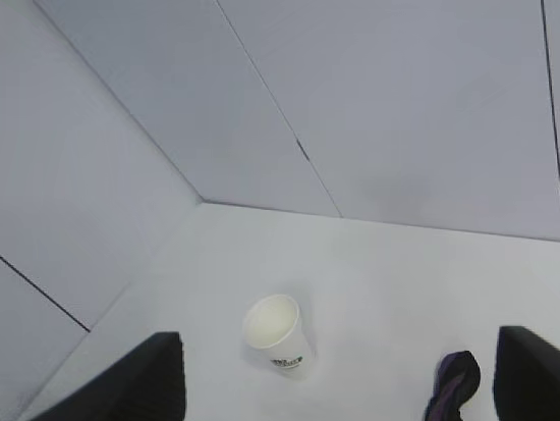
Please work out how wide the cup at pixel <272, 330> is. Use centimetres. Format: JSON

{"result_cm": 6.9}

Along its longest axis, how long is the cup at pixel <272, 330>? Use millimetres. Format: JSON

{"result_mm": 116}

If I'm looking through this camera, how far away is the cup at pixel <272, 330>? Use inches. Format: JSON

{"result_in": 28.3}

